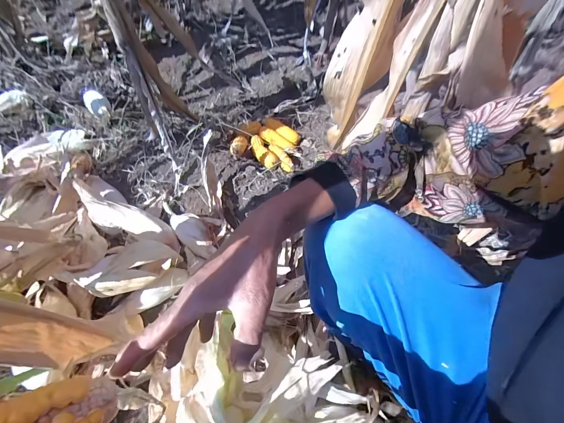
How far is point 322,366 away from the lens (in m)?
0.321

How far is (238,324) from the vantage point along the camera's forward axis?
0.205m

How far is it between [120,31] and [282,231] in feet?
1.983

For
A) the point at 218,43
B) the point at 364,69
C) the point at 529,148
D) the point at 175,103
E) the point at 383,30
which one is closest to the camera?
the point at 529,148

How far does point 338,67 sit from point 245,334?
0.369m

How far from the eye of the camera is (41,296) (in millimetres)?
537

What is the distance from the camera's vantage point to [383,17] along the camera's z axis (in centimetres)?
32.0

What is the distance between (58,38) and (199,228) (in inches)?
48.77

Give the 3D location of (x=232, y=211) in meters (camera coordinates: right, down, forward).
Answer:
(-0.133, -0.001, 0.722)

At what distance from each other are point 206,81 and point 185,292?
101.8 centimetres

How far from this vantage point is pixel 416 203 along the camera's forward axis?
1.165 feet

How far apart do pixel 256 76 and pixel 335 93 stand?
714 millimetres

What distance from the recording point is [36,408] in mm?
131

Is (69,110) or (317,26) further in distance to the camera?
(317,26)

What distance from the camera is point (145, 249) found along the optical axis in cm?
56.6

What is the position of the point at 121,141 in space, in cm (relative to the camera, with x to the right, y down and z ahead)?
(-46.8, -20.4, 78.6)

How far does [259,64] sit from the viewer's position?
1.044 m

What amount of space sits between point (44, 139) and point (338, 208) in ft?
3.078

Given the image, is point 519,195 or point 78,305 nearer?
point 519,195

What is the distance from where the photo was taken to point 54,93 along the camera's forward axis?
34.03 inches

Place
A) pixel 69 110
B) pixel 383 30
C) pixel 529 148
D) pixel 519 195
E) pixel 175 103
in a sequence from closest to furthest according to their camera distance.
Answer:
pixel 529 148, pixel 519 195, pixel 383 30, pixel 175 103, pixel 69 110

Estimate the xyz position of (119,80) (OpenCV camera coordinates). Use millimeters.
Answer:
(-578, -464, 959)

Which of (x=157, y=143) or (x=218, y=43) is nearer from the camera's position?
(x=157, y=143)
